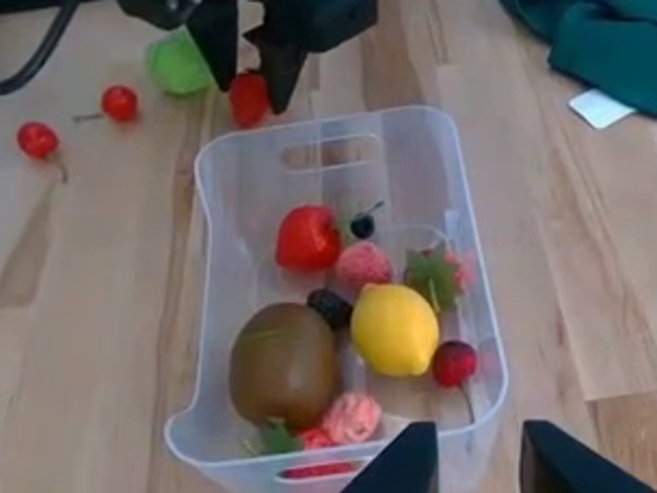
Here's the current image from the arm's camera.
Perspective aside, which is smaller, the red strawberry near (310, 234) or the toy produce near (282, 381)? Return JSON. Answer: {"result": "red strawberry"}
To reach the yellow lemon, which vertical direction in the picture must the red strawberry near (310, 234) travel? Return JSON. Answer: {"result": "down"}
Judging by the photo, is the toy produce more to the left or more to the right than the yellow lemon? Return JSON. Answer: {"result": "left"}
